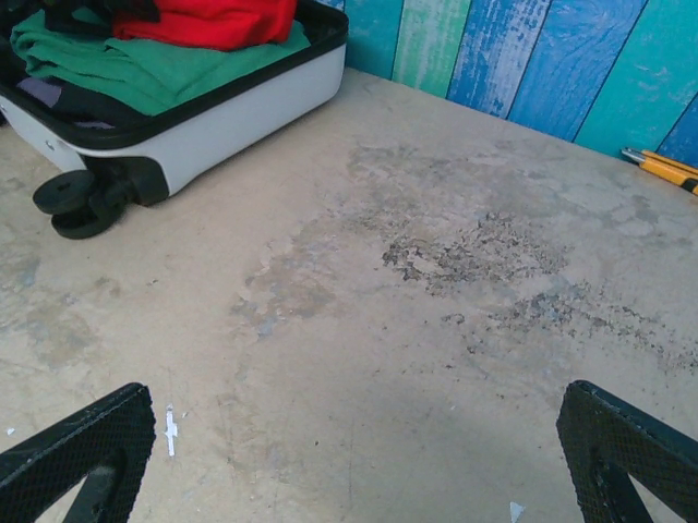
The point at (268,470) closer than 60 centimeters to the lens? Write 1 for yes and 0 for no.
1

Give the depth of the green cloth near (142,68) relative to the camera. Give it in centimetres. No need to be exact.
In this image, the depth of the green cloth near (142,68) is roughly 42 centimeters.

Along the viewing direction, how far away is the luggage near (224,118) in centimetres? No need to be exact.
In this image, the depth of the luggage near (224,118) is roughly 44 centimeters.

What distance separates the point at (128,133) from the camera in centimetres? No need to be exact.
The estimated depth of the point at (128,133) from the camera is 36 centimeters.

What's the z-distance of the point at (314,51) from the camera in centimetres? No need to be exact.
The point at (314,51) has a depth from the camera of 49 centimeters.

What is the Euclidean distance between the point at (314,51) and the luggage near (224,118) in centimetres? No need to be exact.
The distance separating the point at (314,51) and the luggage near (224,118) is roughly 14 centimeters.

